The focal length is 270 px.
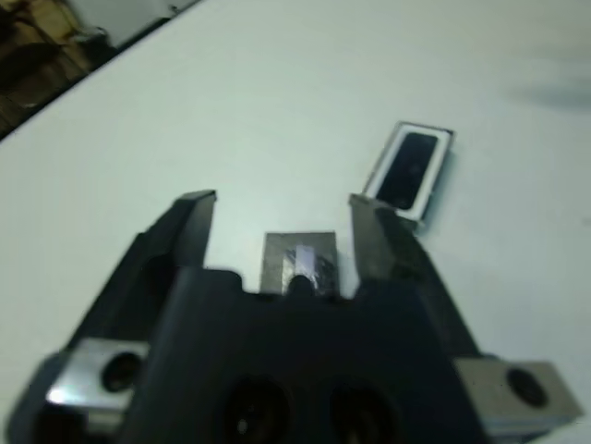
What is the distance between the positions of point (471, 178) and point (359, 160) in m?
0.10

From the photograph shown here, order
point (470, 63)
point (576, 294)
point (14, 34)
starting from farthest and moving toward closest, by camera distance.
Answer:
point (14, 34) > point (470, 63) > point (576, 294)

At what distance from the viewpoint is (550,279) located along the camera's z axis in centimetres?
18.3

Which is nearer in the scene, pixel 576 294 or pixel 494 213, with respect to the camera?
pixel 576 294

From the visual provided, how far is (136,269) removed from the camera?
0.234ft

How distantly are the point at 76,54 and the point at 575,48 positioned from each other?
265.8cm

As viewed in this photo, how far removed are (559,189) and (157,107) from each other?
18.05 inches

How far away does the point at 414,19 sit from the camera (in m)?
0.41

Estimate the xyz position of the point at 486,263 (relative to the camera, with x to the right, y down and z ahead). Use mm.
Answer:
(149, 29, 196)

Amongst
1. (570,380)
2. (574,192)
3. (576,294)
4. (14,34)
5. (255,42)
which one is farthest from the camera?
(14,34)

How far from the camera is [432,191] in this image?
0.21 meters

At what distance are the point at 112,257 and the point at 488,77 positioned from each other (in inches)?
17.58

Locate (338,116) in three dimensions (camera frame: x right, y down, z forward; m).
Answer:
(0.068, -0.123, 0.313)

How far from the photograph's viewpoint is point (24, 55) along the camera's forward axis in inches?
62.13

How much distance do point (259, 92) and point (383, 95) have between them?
0.16m

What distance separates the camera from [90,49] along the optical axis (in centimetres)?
197.7

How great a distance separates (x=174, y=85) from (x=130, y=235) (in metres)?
0.27

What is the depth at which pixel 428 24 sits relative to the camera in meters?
0.40

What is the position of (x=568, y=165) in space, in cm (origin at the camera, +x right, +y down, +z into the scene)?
(25.0, -5.0, 22.8)

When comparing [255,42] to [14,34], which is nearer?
[255,42]

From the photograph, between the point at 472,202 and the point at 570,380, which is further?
the point at 472,202

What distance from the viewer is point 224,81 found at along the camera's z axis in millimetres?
397

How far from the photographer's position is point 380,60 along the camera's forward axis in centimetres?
36.2
